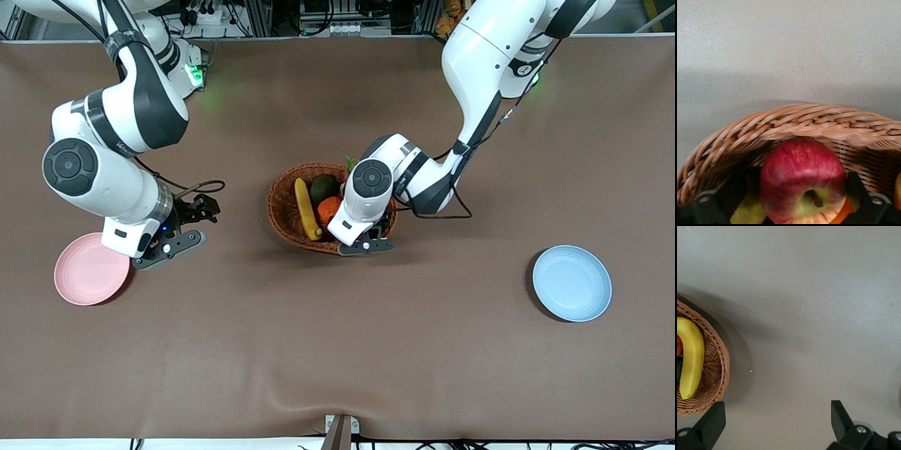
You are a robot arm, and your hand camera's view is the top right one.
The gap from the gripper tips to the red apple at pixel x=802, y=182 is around 4 cm.
